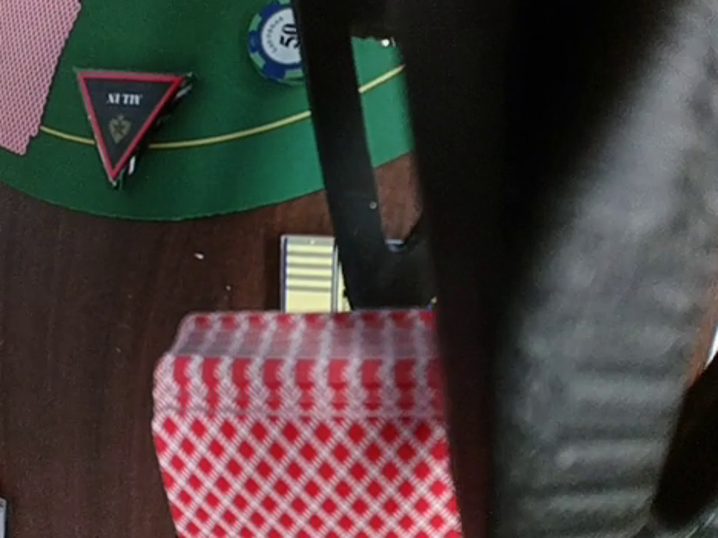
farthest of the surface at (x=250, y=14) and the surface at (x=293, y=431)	surface at (x=250, y=14)
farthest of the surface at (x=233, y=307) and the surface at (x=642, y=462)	surface at (x=233, y=307)
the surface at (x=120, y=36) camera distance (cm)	23
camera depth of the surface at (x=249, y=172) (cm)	24
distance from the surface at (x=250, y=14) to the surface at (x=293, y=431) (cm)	23
